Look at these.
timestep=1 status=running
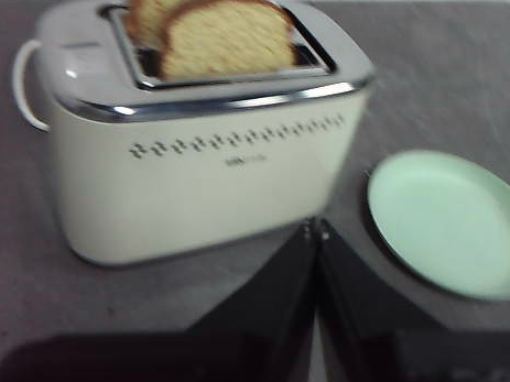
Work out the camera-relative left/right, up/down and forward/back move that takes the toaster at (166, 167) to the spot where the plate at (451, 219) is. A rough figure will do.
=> Right: 254 millimetres, down: 69 millimetres, forward: 193 millimetres.
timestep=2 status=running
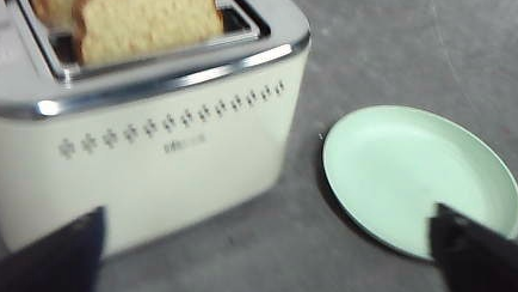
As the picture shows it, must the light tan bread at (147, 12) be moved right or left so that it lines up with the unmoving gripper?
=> Right.
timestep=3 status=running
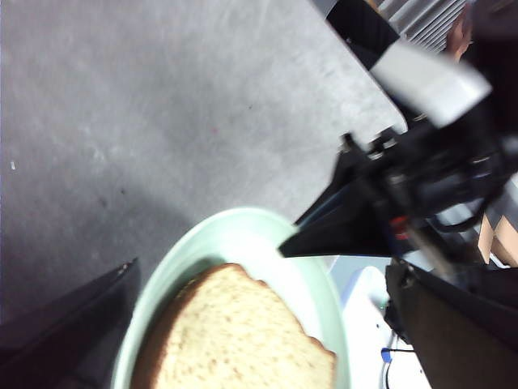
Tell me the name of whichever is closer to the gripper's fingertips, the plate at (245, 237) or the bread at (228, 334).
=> The bread.
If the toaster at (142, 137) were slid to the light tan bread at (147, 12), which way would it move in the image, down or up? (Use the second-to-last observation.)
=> Up.
